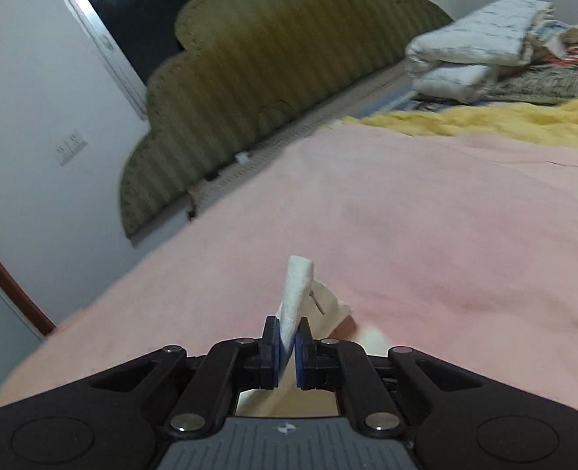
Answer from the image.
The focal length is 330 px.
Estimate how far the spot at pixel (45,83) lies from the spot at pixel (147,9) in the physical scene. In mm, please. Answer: 547
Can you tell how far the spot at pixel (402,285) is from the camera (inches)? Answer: 9.3
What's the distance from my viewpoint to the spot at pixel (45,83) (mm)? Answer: 1044
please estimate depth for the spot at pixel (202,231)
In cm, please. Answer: 65.6
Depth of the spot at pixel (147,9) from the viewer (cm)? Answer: 109.7
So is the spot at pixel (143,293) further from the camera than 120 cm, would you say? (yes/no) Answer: no
